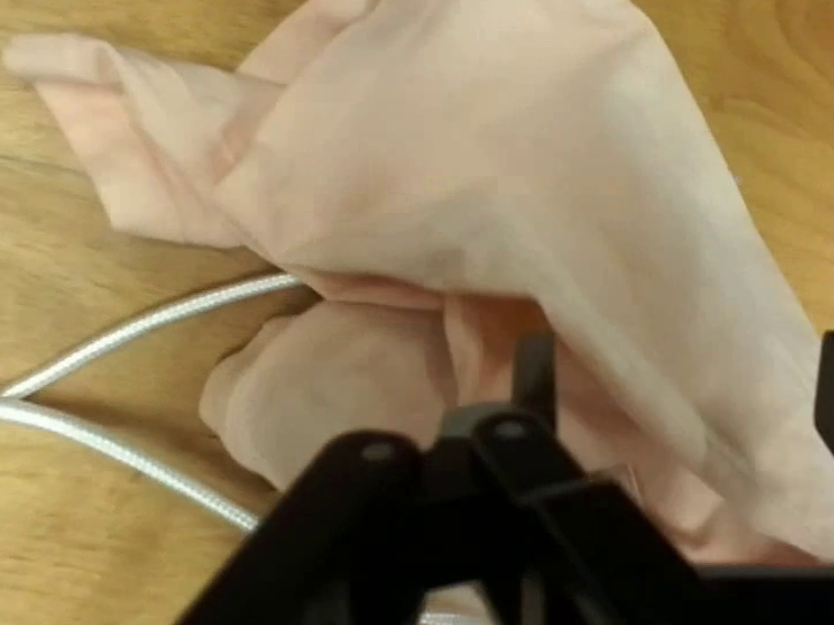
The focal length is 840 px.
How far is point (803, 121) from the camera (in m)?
0.365
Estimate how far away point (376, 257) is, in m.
0.245
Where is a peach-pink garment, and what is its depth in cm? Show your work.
Pixel: (449, 151)
Edge pixels: (206, 420), (720, 154)
Apparent size = √((720 - 206)² + (420 - 154)²) = 579 px
Real size ≈ 18.7 cm
Depth = focal length × real size / apparent size = 840 × 18.7 / 579 = 27.1 cm
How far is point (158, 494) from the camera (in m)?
0.276
